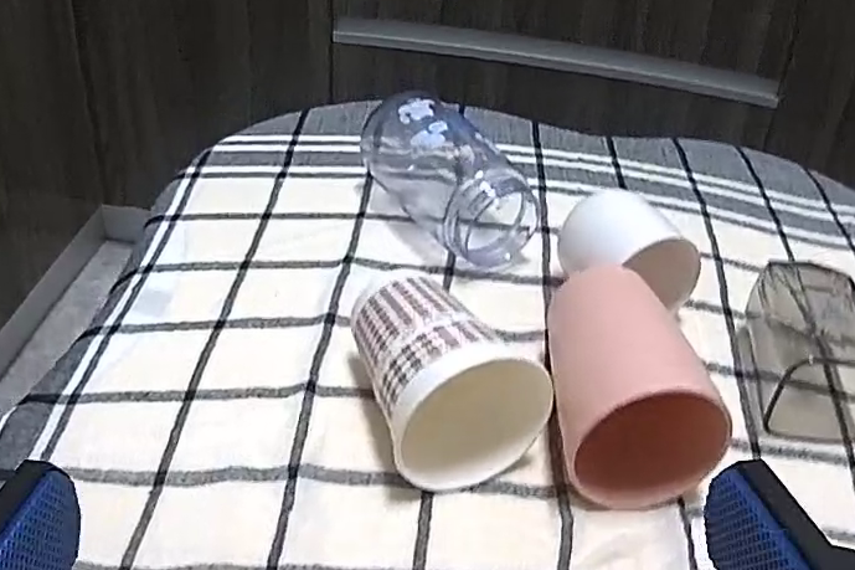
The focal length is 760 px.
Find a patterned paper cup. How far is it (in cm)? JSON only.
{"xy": [465, 402], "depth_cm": 31.5}
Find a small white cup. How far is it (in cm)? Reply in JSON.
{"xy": [611, 229], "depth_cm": 40.8}
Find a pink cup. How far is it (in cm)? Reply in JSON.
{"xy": [645, 430], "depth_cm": 34.0}
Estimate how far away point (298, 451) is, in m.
0.347
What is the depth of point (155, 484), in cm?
32.4
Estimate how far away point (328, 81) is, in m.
1.010
